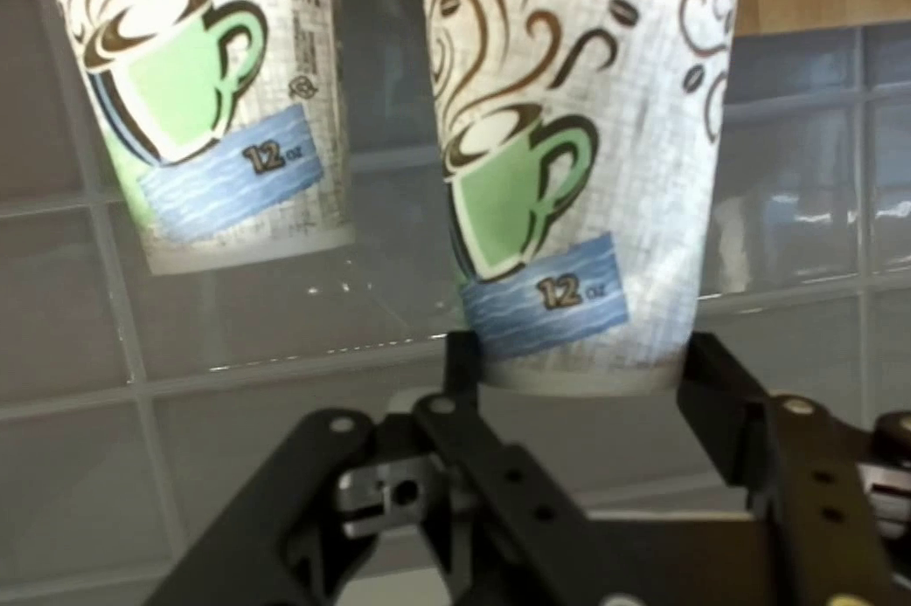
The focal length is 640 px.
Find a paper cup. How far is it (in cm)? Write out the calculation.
Pixel: (205, 52)
Endpoints: (99, 126), (343, 110)
Size in the image = sqrt((343 - 99)**2 + (126 - 110)**2) = 245 px
True size ~ 6.3 cm
Depth = focal length * true size / size in the image = 640 * 6.3 / 245 = 16.5 cm
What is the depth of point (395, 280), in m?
0.338
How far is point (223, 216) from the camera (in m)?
0.162
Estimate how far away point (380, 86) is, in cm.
31.9
